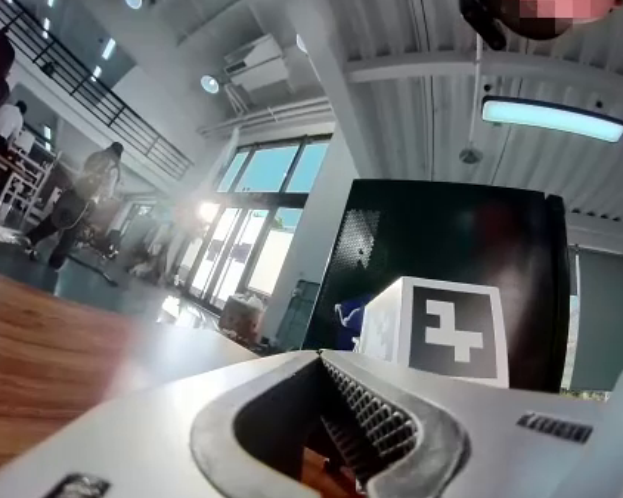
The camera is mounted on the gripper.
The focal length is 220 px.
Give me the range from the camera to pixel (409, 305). Approximately 13 cm.
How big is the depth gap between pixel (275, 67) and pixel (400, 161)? Approximately 156 cm.
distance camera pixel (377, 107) Approximately 192 cm.
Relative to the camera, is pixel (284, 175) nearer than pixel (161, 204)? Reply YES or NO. YES.
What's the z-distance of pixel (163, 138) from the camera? Approximately 527 cm.
